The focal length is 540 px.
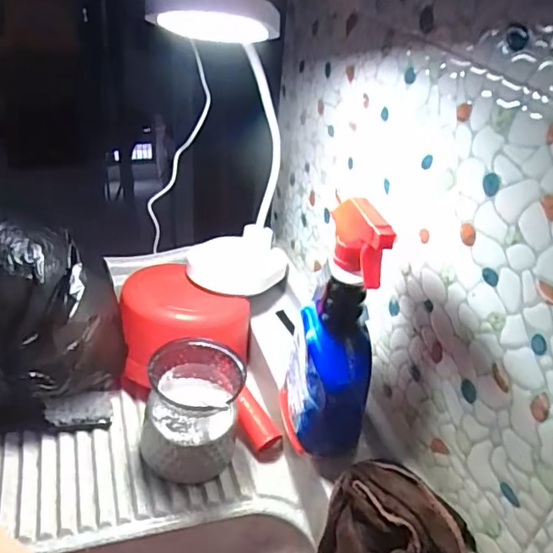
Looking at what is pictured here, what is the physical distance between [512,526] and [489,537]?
0.037m

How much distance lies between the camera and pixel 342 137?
58.6cm

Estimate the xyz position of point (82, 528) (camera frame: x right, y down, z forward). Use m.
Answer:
(-0.192, 0.248, 0.531)

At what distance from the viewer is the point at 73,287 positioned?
1.912ft

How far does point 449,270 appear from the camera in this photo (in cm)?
44.2

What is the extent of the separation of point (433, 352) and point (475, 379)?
60mm

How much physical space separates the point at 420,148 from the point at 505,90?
4.08 inches

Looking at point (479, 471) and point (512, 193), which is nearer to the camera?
point (512, 193)

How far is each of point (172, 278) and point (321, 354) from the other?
285 mm

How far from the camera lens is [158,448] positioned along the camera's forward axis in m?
0.568

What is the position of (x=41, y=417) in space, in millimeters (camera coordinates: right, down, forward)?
(-262, 158, 600)

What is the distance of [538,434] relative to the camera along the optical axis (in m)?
0.374

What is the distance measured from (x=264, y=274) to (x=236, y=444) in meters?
0.223

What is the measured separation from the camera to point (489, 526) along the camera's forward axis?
439 mm

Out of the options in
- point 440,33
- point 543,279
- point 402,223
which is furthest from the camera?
point 402,223

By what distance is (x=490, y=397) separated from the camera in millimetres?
415

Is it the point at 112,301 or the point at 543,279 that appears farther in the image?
the point at 112,301

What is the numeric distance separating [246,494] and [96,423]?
0.192m

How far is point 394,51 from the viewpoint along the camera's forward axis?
1.584ft

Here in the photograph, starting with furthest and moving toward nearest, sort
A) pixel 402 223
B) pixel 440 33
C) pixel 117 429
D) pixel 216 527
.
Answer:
pixel 117 429
pixel 216 527
pixel 402 223
pixel 440 33

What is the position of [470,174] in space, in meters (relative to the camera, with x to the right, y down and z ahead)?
(0.146, -0.077, 0.405)

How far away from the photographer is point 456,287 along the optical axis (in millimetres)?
439

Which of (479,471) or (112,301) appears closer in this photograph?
(479,471)
